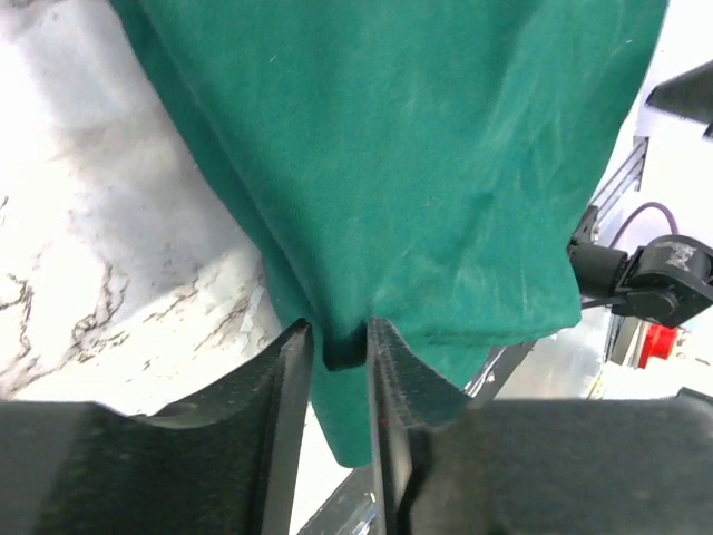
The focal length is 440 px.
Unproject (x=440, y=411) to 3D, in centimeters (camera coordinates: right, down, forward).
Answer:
(1.3, 2.3, 7.2)

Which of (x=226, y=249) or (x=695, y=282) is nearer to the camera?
(x=226, y=249)

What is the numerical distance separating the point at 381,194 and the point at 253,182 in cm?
4.5

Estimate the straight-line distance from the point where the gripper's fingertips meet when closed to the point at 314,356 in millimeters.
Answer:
25

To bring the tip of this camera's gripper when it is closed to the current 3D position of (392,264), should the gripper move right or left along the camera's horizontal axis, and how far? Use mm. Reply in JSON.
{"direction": "right", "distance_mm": 19}

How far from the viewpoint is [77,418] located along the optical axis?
0.03 m

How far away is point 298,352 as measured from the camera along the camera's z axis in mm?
115

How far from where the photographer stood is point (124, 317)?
0.16m

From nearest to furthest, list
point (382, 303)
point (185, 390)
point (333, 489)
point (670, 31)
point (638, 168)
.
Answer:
point (382, 303)
point (185, 390)
point (333, 489)
point (670, 31)
point (638, 168)

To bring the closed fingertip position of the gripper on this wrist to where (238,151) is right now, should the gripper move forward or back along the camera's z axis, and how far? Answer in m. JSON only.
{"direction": "back", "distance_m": 0.023}

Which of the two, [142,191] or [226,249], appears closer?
[142,191]

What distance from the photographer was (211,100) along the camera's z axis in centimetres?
12.0

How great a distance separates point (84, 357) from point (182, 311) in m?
0.04

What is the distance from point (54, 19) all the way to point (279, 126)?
6.8 cm

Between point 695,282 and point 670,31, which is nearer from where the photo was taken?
point 695,282

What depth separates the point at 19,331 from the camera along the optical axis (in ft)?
0.44

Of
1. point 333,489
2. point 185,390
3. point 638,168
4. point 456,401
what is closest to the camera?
point 456,401

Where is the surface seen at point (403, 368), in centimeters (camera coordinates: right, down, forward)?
(1.0, 2.1, 9.7)

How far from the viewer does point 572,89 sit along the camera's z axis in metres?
0.23

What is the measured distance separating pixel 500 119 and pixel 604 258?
369 millimetres

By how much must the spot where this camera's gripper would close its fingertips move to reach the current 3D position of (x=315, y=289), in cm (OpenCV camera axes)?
(-0.8, -1.3, -0.5)

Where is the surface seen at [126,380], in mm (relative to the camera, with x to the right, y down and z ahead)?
(-89, 41, 164)

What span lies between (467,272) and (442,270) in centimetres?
1.7

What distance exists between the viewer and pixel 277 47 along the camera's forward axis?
0.12m

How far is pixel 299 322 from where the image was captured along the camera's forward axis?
138 millimetres

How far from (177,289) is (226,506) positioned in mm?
123

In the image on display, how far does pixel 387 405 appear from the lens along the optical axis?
0.263ft
